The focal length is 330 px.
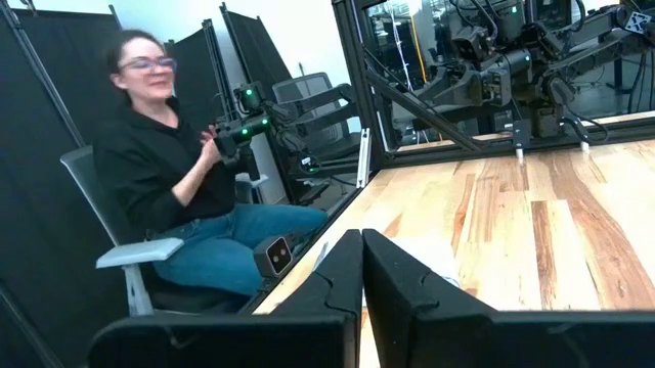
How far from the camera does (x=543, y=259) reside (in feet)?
1.21

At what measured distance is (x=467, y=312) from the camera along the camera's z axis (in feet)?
0.18

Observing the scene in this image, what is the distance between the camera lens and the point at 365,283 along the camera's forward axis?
0.09 m

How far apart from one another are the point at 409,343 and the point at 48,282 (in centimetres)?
218.9

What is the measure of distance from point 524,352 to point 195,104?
10.080 feet

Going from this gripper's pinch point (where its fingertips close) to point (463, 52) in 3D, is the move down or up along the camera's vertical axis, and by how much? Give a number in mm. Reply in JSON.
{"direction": "up", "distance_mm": 251}

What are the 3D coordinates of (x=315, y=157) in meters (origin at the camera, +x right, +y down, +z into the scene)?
(-0.062, -0.089, 0.993)

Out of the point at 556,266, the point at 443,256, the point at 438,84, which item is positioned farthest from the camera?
the point at 438,84

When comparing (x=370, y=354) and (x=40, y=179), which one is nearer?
(x=370, y=354)

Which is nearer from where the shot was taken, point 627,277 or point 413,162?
point 627,277

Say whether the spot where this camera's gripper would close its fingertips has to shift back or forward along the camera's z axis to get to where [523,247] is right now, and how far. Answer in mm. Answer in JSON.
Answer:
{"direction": "forward", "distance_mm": 288}

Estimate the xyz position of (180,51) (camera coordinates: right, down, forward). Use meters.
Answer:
(-1.317, -1.152, 2.794)

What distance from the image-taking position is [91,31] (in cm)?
234.4

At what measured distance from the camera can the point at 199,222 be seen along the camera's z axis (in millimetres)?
1048

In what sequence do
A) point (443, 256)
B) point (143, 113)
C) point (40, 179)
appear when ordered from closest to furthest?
point (443, 256), point (143, 113), point (40, 179)

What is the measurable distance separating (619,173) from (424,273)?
598 mm

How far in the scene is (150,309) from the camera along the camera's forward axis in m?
0.91

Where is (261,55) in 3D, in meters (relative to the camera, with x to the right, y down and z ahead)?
(-0.609, -1.073, 2.693)

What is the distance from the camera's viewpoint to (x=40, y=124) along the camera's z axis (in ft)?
6.16

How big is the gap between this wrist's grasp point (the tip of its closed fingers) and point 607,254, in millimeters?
369

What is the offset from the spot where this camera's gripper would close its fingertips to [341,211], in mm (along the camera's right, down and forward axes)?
(-2, 26, 536)

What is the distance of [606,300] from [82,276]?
2.23 metres

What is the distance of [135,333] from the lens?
0.04 meters

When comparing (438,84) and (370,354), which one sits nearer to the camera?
(370,354)

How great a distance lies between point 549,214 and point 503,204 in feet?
0.22

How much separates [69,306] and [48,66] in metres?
1.45

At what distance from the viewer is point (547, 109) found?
643 mm
